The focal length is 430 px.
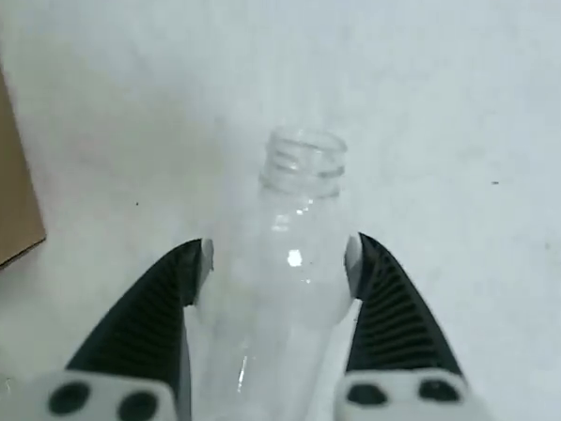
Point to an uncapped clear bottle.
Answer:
(298, 196)

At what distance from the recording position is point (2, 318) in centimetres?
20.0

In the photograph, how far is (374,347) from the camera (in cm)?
9.4

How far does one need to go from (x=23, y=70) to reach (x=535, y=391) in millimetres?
270

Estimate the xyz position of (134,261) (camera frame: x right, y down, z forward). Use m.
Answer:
(-0.066, 0.023, 0.192)

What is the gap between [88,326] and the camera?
200 millimetres

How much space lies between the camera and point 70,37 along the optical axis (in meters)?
0.168

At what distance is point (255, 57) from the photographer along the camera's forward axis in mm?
169

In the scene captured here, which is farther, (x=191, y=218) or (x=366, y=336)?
(x=191, y=218)

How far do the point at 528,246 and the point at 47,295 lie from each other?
216 mm

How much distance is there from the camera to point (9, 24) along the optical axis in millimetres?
167

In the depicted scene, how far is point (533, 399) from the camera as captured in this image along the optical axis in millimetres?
208

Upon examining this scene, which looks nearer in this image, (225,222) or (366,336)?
(366,336)

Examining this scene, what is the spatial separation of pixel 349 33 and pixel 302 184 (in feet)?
0.204

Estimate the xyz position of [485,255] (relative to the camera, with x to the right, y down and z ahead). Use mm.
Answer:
(89, 19, 189)

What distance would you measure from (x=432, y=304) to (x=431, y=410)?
0.427 feet

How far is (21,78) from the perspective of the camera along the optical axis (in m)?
0.172
